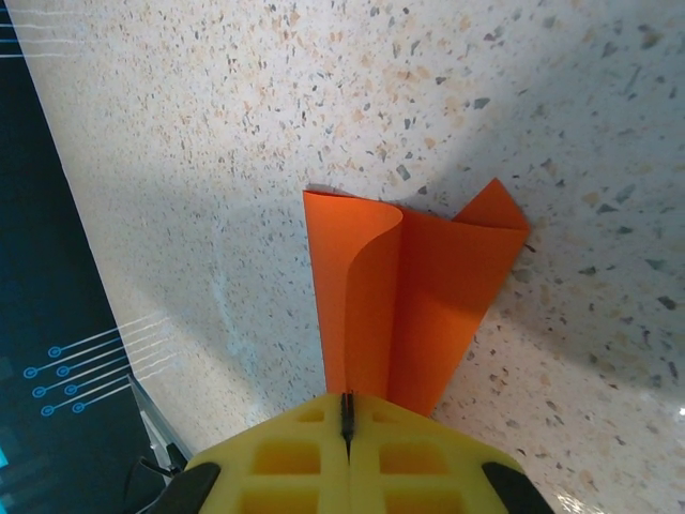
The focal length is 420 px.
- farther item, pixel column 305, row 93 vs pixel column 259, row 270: pixel column 259, row 270
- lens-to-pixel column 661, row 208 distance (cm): 7.1
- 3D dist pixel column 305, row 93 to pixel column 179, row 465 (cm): 61.0
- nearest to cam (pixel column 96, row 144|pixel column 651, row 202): pixel column 651, row 202
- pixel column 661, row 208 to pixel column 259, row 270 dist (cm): 15.9
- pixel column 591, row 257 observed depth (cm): 8.2
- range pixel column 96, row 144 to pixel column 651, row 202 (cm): 42.0
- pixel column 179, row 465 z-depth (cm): 58.7
